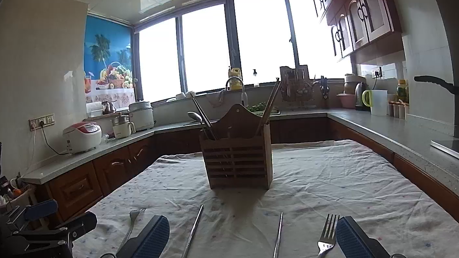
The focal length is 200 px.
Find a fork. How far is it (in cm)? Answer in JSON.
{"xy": [327, 239], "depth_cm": 24.9}
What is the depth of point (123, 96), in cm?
199.5
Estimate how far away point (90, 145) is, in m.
1.091
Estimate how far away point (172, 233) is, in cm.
29.7
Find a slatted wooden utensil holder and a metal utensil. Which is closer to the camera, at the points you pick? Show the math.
Slatted wooden utensil holder: at (239, 159), depth ≈ 42.9 cm
Metal utensil: at (186, 250), depth ≈ 25.8 cm
Depths: 25.8 < 42.9
Answer: metal utensil
